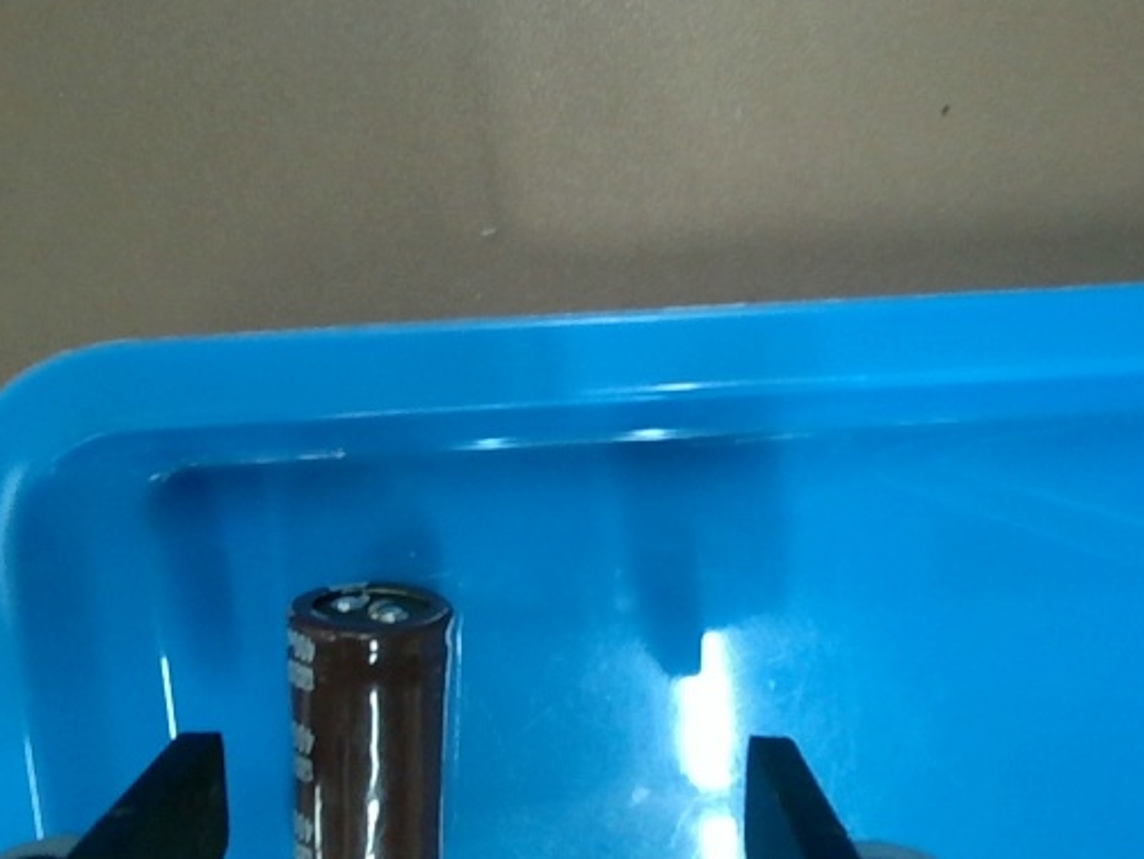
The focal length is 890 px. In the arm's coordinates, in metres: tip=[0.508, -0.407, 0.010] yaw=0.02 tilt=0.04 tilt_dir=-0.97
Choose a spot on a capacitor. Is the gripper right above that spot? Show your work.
Capacitor: at (368, 771)
Spot straight below the gripper: (489, 745)
Offset right in the picture ~ -0.020 m
Offset up in the picture ~ 0.009 m (measured parallel to the ground, though from here the point appears below the landing spot)
Picture right, in the arm's axes = (cos(yaw), sin(yaw)) = (cos(0.02), sin(0.02)) = (1.000, 0.020)
Picture up, in the arm's axes = (-sin(yaw), cos(yaw)) = (-0.020, 1.000)
Move = offset right * picture right + offset up * picture up = -0.020 * (1.000, 0.020) + 0.009 * (-0.020, 1.000) = (-0.020, 0.009) m
Target = tip + move = (0.508, -0.407) + (-0.020, 0.009) = (0.488, -0.398) m
Length of the move = sqrt((-0.020)**2 + 0.009**2) = 0.022 m
Lined up (within 0.02 m)? 0.022 >= 0.02, so no
